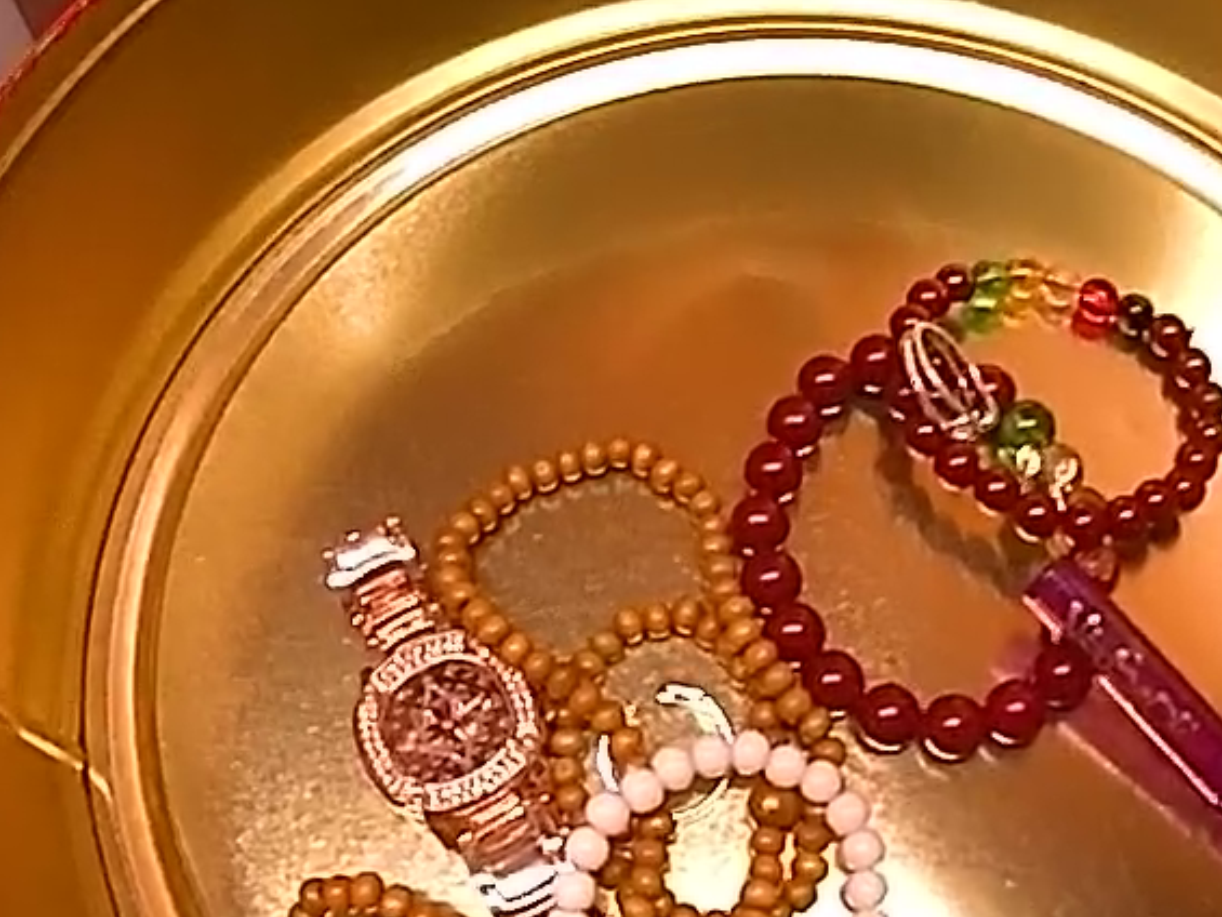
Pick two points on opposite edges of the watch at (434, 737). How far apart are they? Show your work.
Actual size ≈ 2.8 cm
Endpoints: (375, 784), (517, 671)
Size in the image = √((517 - 375)² + (784 - 671)²) = 181 px
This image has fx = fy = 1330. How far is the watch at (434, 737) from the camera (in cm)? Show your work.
Distance from the camera = focal length · actual size / size in the image = 1330 · 2.8 / 181 = 20.6 cm
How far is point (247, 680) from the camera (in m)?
0.211
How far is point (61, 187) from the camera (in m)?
0.182
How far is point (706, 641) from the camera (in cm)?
21.3
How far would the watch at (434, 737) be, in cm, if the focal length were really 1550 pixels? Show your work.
Distance from the camera = focal length · actual size / size in the image = 1550 · 2.8 / 181 = 24.0 cm
